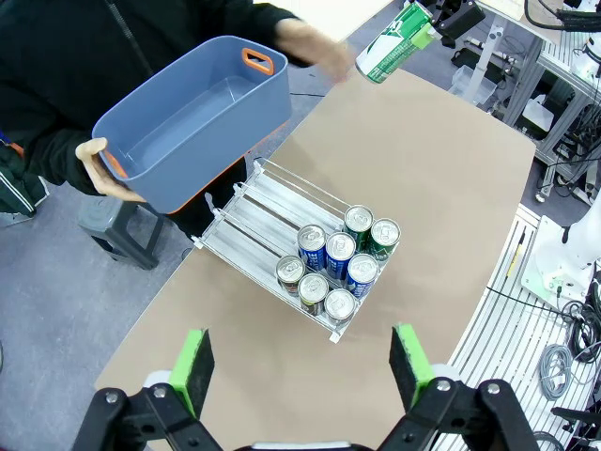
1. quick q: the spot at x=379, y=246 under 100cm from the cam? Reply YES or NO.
YES
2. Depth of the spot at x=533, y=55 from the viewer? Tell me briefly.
123cm from the camera.
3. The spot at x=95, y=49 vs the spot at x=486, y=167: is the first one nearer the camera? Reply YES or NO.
YES
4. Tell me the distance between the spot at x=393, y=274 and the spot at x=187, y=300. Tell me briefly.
Straight line: 45cm.
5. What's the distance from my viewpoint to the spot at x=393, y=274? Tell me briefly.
Close to 69cm.
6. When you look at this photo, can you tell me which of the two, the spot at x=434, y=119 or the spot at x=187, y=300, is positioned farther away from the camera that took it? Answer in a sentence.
The spot at x=434, y=119 is the more distant one.
